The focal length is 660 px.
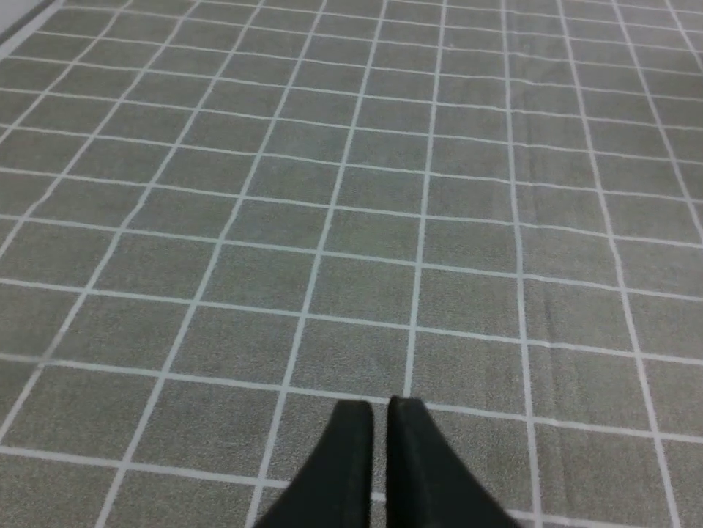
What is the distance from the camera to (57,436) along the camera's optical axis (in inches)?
9.47

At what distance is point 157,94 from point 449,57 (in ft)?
0.69

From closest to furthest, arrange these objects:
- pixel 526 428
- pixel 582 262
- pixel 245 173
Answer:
pixel 526 428, pixel 582 262, pixel 245 173

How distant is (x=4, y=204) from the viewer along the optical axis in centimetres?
33.6

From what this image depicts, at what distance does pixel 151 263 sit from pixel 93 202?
0.06 m

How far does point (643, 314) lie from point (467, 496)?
0.817 feet

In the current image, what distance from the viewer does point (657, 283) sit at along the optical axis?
0.32m

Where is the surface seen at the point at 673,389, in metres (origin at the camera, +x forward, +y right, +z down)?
(0.271, 0.132, 0.052)

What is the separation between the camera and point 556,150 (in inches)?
15.83

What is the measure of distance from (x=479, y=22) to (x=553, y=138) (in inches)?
6.80

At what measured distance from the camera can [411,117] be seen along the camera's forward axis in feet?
1.39

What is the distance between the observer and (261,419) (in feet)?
0.82

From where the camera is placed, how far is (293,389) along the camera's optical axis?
26.1 centimetres

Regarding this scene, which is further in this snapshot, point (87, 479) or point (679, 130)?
point (679, 130)

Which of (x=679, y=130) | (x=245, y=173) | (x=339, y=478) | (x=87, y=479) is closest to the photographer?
(x=339, y=478)

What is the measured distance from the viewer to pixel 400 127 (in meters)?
0.41

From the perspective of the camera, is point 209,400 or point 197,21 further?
point 197,21

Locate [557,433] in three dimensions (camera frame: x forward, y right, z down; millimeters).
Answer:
(253, 79, 65)

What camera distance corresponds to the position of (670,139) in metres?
0.42

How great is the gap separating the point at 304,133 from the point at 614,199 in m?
0.18

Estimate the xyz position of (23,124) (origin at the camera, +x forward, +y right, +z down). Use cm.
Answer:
(39.1, -19.2, -8.2)

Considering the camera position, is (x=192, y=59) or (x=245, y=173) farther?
(x=192, y=59)

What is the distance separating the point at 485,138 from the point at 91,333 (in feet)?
0.83
